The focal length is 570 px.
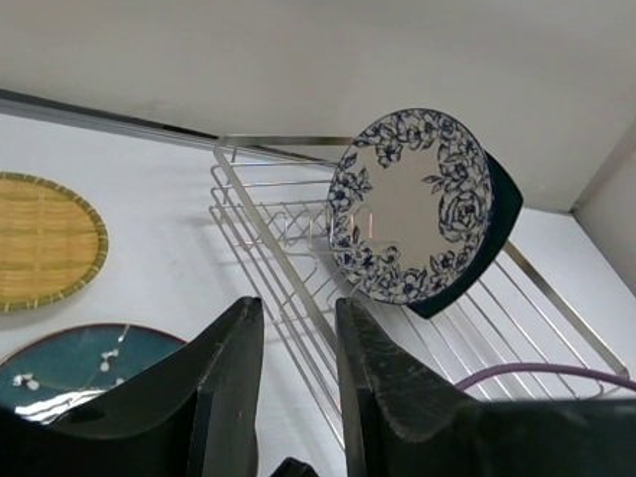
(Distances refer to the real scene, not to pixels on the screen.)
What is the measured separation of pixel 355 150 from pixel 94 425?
2.049 ft

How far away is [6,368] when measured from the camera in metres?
0.424

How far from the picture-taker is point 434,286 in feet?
1.929

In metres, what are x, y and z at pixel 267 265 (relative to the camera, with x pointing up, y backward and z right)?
(-0.031, -0.636, -0.057)

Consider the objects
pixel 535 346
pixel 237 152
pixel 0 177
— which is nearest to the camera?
pixel 0 177

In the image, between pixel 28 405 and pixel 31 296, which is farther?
pixel 31 296

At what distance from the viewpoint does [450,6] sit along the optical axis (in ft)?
2.490

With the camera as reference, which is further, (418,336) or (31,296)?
(418,336)

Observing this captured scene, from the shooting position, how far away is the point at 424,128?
2.007 ft

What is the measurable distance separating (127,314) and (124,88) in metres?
0.342

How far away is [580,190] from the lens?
108.0 cm

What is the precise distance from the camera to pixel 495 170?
0.565m

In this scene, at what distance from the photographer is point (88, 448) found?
43 millimetres

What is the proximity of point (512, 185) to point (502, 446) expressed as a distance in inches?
22.05

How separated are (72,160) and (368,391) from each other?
654 millimetres

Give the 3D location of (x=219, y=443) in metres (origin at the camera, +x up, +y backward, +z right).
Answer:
(-0.033, -0.091, -0.016)

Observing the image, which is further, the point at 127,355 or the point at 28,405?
the point at 127,355

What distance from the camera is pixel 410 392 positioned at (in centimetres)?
8.2

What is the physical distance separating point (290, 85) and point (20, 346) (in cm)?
49.5

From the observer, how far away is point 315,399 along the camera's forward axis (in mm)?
539

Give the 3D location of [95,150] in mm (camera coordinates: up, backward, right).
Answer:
(107, -684, -269)

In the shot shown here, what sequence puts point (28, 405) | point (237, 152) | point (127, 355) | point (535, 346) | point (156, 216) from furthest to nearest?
1. point (237, 152)
2. point (535, 346)
3. point (156, 216)
4. point (127, 355)
5. point (28, 405)

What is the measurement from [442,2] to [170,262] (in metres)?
0.492
